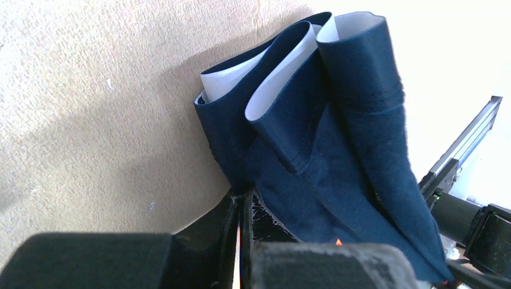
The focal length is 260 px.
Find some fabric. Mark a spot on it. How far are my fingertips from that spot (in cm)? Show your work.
Where the fingertips would meet: pixel (245, 190), depth ≈ 14.8 cm
Fabric: pixel (300, 114), depth ≈ 11.0 cm
Forward = object depth - fingertip depth = 11.0 - 14.8 = -3.8 cm
Right of the fingertips ≈ 2.5 cm
Down from the fingertips ≈ -3.9 cm
Straight-line distance = sqrt(forward^2 + right^2 + down^2) = sqrt((-3.8)^2 + 2.5^2 + (-3.9)^2) = 6.0 cm
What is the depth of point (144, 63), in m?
0.099
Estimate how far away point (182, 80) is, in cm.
11.1
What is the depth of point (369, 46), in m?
0.089
